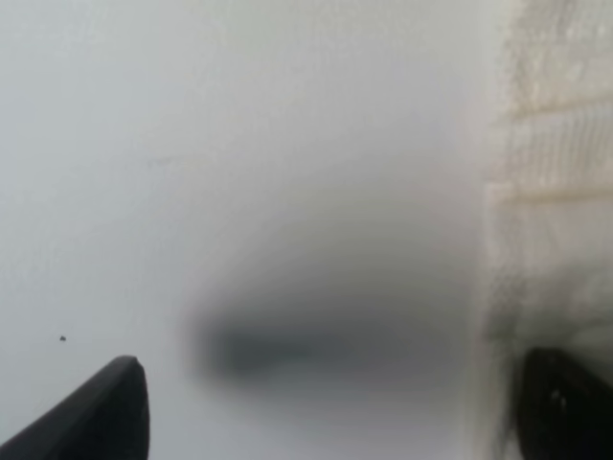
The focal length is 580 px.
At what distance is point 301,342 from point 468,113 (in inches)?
2.38

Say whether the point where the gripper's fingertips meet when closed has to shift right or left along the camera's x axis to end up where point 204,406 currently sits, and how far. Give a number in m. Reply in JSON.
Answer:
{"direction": "left", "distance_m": 0.029}

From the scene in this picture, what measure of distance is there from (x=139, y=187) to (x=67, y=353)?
49mm

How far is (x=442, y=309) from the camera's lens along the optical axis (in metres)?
0.120

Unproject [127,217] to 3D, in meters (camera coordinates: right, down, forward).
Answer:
(-0.039, -0.003, 0.122)

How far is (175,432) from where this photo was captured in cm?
14.5

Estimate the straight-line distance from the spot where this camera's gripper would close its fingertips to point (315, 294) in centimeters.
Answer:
1.7

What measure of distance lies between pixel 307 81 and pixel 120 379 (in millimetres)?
64

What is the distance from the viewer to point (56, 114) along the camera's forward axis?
11.5cm

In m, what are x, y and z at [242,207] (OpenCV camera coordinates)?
(-0.014, -0.005, 0.117)

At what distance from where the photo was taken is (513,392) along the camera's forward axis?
12.2cm

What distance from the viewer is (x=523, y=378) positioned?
0.394 ft

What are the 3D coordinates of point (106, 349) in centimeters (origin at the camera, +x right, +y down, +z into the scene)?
(-4.8, 2.7, 13.8)

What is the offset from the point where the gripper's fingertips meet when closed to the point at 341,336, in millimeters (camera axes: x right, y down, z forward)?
(3, -8, 3)

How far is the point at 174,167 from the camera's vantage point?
4.55 inches

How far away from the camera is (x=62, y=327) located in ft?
0.450

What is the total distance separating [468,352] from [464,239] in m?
0.026

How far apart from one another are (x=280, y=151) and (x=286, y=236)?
18 millimetres

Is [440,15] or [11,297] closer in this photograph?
[440,15]

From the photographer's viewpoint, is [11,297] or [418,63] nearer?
[418,63]

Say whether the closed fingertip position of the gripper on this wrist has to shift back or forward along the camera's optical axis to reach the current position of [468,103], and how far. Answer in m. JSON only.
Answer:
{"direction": "back", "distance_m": 0.023}

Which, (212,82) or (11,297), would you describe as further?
(11,297)

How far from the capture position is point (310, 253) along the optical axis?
0.388 feet

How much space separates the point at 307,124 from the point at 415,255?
3.3 centimetres

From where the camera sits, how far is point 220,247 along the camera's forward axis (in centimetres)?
12.1
